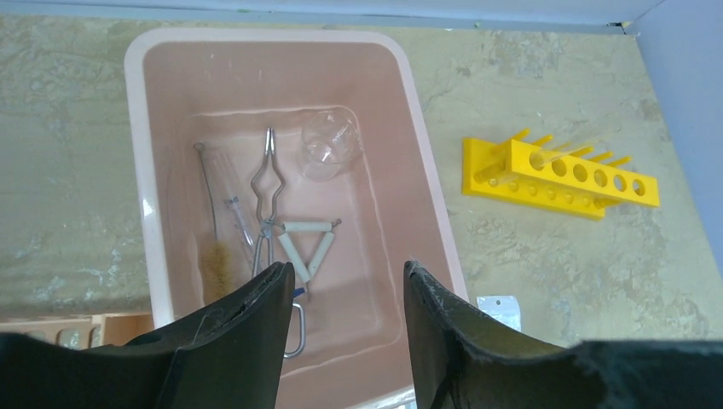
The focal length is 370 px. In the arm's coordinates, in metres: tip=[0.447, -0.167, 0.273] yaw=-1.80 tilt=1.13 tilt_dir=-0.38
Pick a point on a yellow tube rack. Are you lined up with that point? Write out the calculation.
Yellow tube rack: at (570, 185)
Spot straight below the gripper: (282, 296)
Gap right in the image ≈ 0.305 m
Gap up in the image ≈ 0.124 m
Image right, in the arm's axes = (cos(yaw), sin(yaw)) = (cos(-1.80), sin(-1.80)) = (-0.227, -0.974)
Image up, in the arm's axes = (-sin(yaw), cos(yaw)) = (0.974, -0.227)
Move = gap right × image right + gap up × image up = 0.305 × (-0.227, -0.974) + 0.124 × (0.974, -0.227) = (0.052, -0.325) m
Target = tip + move = (0.447, -0.167) + (0.052, -0.325) = (0.499, -0.492) m
Length of the move = √(0.052² + (-0.325)²) = 0.329 m
Lined up (within 0.02 m)? 0.329 ≥ 0.02, so no
